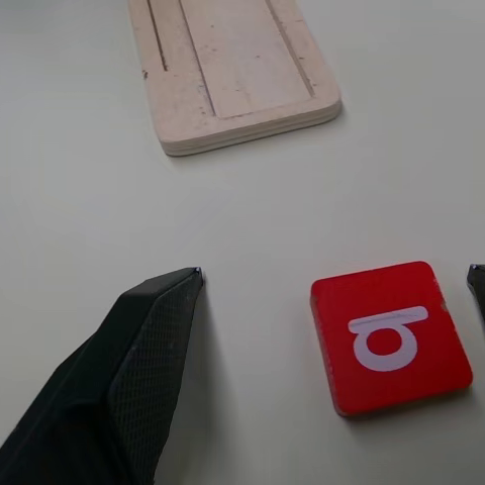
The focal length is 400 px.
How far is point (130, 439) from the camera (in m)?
0.061
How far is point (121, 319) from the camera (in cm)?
6.8
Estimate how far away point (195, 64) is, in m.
0.129
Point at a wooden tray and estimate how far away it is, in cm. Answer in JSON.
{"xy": [236, 73], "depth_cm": 13.1}
